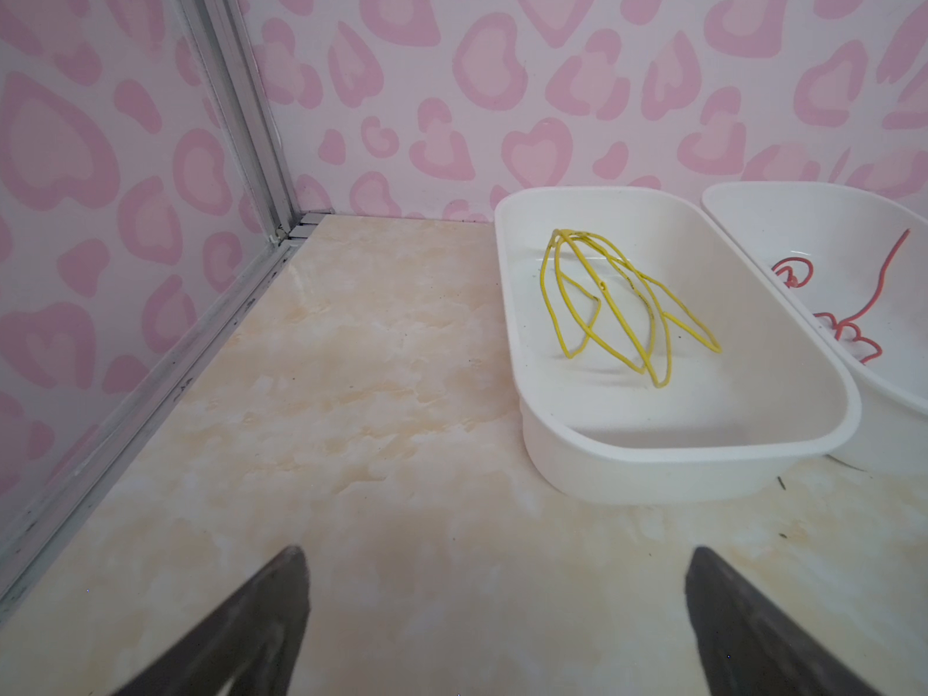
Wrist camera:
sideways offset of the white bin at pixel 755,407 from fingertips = right by 16 cm
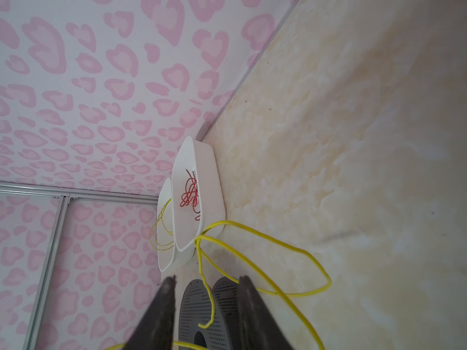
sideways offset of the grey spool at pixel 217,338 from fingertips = right by 2 cm
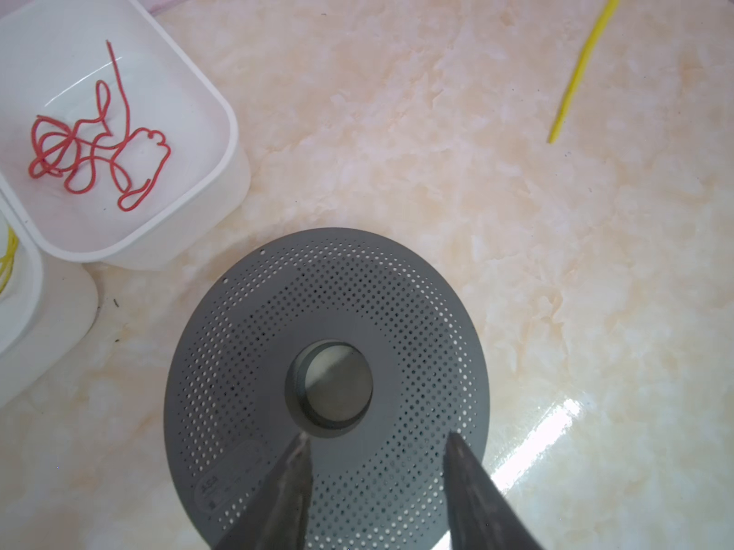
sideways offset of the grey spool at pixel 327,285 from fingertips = left by 3 cm
